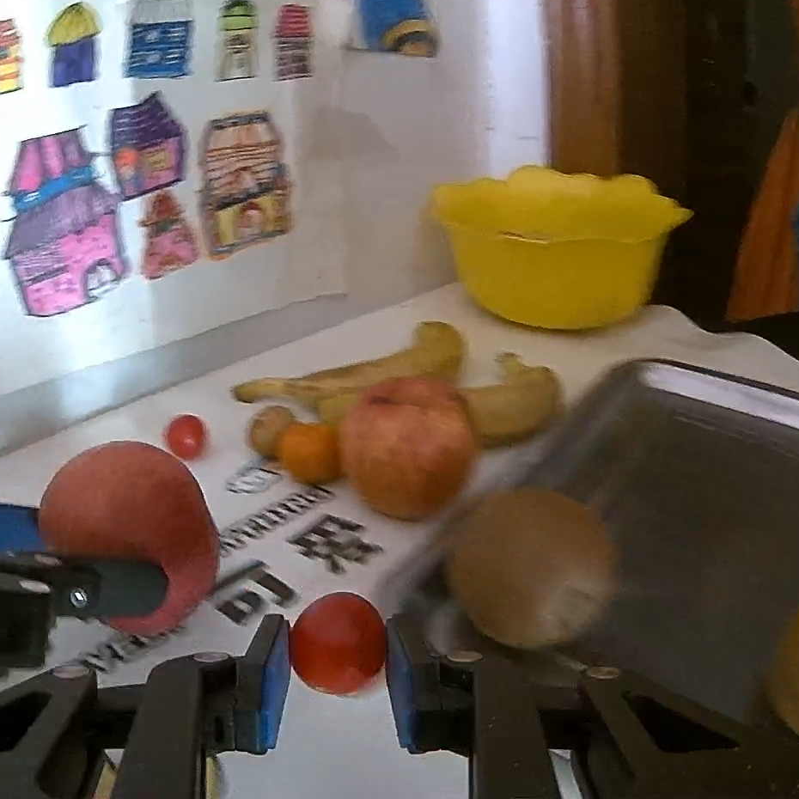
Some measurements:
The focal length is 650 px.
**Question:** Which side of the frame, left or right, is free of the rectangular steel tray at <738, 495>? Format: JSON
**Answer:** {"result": "left"}

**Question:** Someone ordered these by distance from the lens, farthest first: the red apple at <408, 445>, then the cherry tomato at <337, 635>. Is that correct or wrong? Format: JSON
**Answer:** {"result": "correct"}

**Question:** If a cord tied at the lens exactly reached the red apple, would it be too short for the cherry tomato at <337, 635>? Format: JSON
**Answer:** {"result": "no"}

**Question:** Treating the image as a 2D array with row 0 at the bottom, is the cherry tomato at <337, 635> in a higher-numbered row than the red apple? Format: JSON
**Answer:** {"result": "no"}

